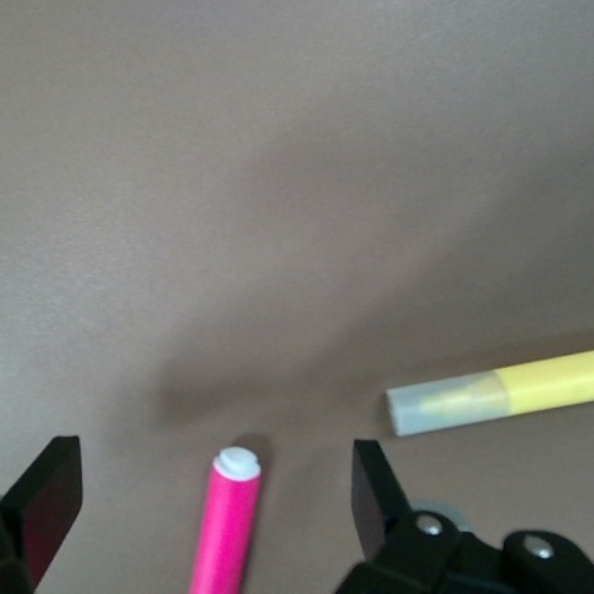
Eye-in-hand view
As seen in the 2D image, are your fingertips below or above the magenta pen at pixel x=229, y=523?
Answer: above
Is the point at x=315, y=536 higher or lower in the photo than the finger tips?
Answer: lower
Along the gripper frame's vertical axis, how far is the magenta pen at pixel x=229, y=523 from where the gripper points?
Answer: down: 28 millimeters
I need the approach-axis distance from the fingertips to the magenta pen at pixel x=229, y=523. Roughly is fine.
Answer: 1 centimeter
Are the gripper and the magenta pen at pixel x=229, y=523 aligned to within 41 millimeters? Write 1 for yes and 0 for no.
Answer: 1
